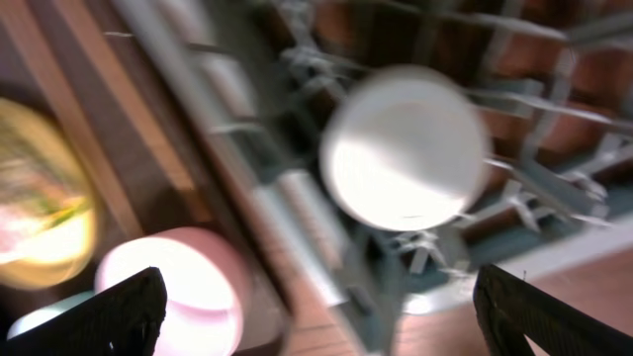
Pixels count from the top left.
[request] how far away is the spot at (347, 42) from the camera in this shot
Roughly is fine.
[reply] roughly 0.20 m
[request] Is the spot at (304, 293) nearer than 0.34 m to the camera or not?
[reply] yes
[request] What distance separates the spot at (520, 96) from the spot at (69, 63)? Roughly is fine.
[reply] roughly 0.33 m
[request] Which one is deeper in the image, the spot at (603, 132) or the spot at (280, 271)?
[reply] the spot at (280, 271)
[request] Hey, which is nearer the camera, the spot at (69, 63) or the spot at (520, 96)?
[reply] the spot at (520, 96)
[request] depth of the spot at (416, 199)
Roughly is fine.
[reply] roughly 0.12 m
